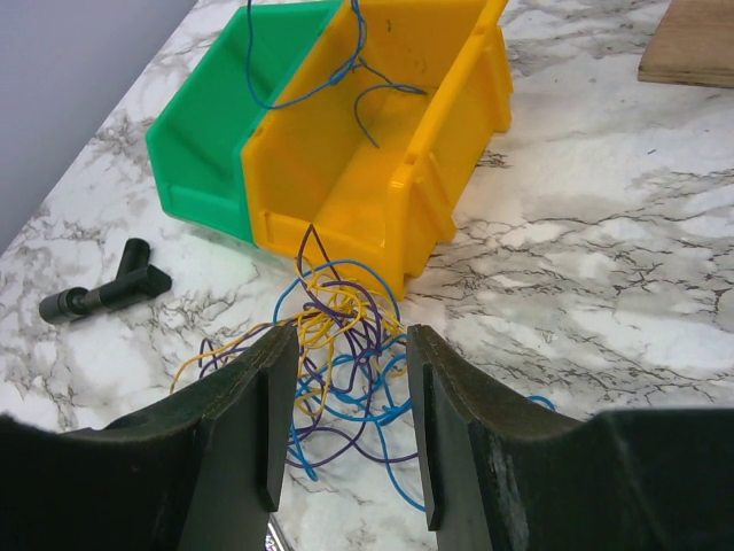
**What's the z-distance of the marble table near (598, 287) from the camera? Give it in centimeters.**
23.3 centimeters

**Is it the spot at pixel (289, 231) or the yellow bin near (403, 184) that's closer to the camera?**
the yellow bin near (403, 184)

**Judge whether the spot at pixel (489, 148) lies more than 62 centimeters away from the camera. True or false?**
false

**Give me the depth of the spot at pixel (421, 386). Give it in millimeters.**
117 millimeters

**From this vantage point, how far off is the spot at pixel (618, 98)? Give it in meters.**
0.279 meters

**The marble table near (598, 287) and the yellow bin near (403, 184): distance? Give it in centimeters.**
11.5 centimeters

